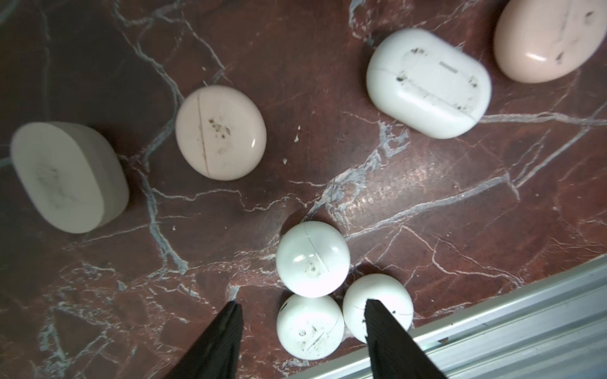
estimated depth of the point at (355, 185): 14.4 centimeters
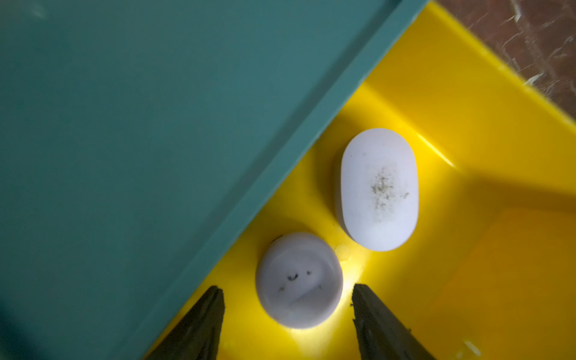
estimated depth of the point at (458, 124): 10.2 centimeters
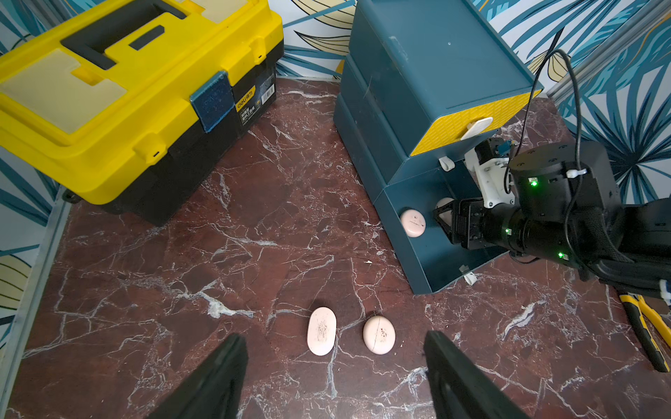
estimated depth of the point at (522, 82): 31.2 centimeters
